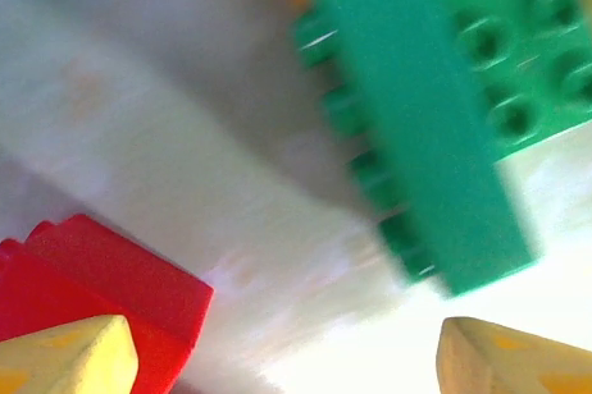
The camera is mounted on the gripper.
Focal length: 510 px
Which of the green brick at (455, 102) or the red brick at (83, 282) sits with a smaller gap to the image's upper border?
The green brick.
After a 180-degree roll of the camera about its lens axis, is the green brick at (455, 102) pictured to the right or left of the red brick at (83, 282)?
Left.
Suppose a robot drags the green brick at (455, 102) a little to the left. Relative to the image, is that toward the centre or away from the centre?
Toward the centre.
